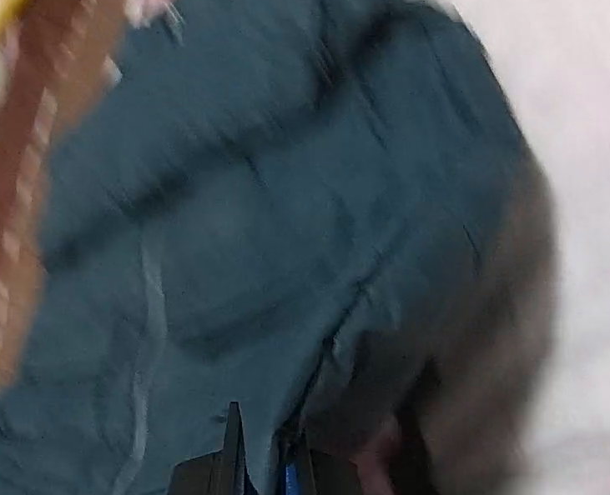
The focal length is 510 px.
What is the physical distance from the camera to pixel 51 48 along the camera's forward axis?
1.19 meters

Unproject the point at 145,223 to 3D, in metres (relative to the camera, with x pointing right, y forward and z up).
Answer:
(-0.143, 0.445, 0.023)

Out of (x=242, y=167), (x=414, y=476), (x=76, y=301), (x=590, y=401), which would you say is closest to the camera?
(x=590, y=401)

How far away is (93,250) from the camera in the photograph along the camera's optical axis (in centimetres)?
49.6

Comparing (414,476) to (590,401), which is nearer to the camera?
(590,401)

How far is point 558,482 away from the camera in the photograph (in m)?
0.18

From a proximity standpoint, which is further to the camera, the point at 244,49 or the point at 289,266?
the point at 244,49

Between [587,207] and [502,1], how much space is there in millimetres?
152

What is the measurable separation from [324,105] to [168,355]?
0.21 meters

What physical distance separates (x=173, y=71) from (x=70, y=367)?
29.8 cm

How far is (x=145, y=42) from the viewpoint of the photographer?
572 millimetres

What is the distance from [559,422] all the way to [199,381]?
0.23 metres

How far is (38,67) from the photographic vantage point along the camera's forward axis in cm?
117.1

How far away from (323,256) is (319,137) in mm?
87

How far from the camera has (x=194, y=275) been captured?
36.2 centimetres

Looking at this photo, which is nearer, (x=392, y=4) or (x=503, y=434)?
(x=503, y=434)

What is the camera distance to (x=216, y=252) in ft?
1.17

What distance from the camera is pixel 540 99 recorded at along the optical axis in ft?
0.83

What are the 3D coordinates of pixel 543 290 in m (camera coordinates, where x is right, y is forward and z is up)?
(0.114, 0.223, -0.018)

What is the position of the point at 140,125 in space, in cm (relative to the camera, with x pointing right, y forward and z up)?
(-15.0, 44.7, 11.6)

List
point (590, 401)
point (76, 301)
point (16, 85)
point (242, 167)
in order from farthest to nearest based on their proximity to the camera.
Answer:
point (16, 85)
point (76, 301)
point (242, 167)
point (590, 401)

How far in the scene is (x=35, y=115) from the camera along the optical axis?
1.02 meters

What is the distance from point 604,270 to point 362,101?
183 mm
